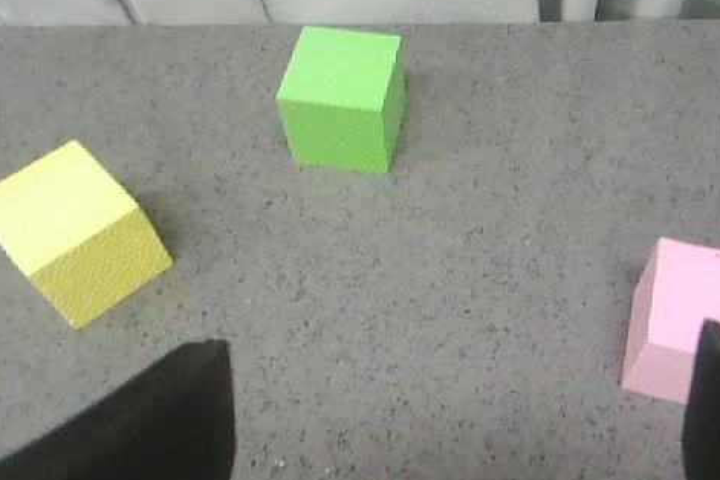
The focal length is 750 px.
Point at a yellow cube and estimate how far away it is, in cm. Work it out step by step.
Position in the image: (63, 219)
Opposite edges: (24, 168), (124, 295)
Apparent size = √((124 - 24)² + (295 - 168)²) = 162 px
Actual size ≈ 8.2 cm
Depth = focal length × actual size / apparent size = 750 × 8.2 / 162 = 38.0 cm
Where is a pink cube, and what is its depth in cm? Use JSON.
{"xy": [691, 283], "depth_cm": 35.7}
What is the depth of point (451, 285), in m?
0.422
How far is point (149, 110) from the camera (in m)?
0.492
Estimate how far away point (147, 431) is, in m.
0.083
